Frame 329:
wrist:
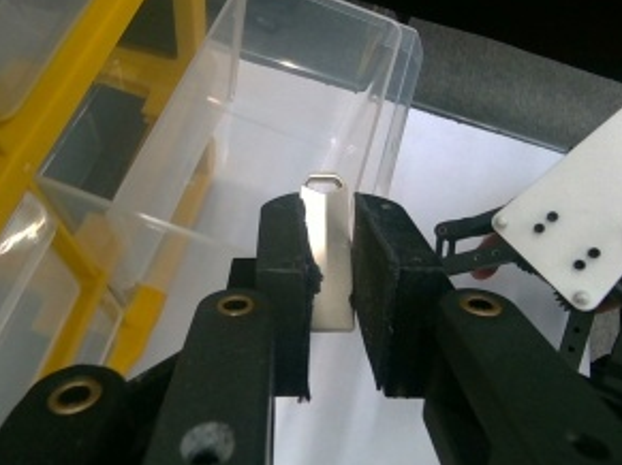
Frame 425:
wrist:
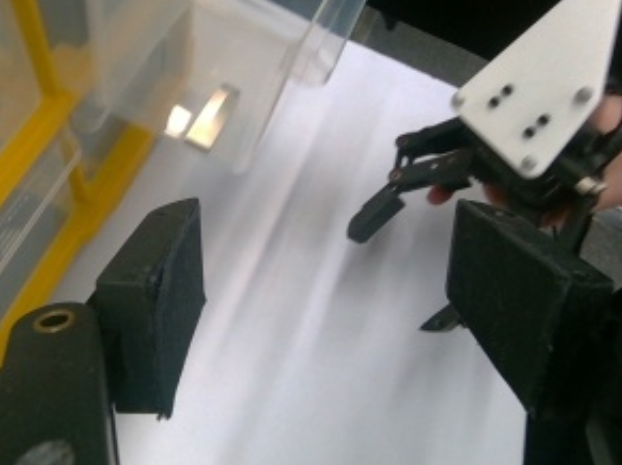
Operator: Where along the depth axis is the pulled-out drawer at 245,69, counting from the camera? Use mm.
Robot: 183 millimeters.
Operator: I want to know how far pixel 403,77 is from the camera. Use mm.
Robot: 434 millimeters.
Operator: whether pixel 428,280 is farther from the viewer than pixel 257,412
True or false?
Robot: True.
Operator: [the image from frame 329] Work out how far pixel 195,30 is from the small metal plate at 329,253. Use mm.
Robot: 200 millimeters.
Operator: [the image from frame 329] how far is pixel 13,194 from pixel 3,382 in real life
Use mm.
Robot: 72 millimeters.
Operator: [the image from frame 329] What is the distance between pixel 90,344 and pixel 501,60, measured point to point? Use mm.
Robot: 1431 millimeters.
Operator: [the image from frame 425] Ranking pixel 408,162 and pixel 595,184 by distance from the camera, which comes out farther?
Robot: Pixel 408,162.
